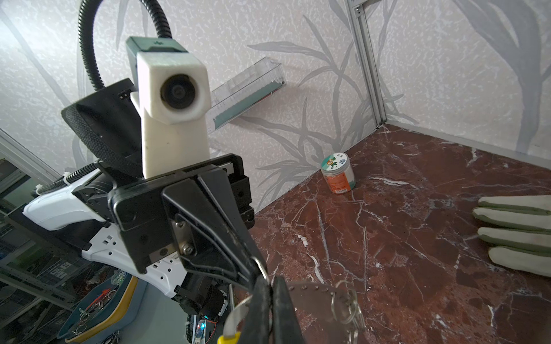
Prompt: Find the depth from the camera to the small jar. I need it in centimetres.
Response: 54.7

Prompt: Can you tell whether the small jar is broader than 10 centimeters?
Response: No

